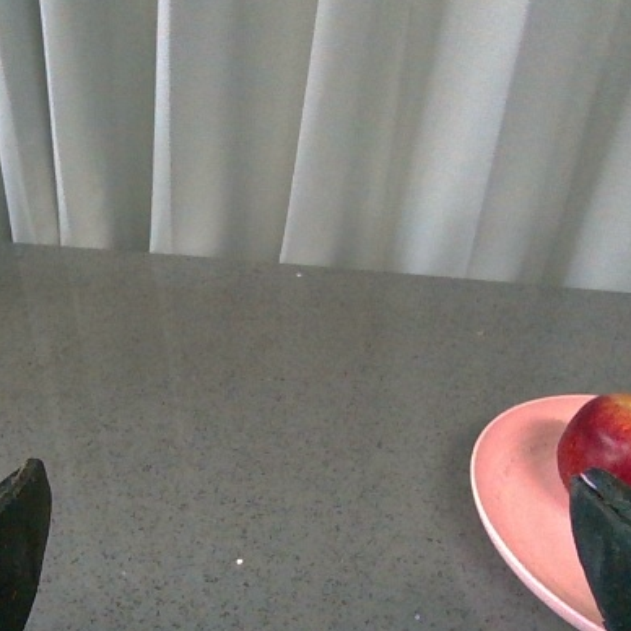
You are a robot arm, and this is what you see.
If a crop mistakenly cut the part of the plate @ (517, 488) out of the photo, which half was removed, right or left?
right
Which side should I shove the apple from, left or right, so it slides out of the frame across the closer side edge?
left
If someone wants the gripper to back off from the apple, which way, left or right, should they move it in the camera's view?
left
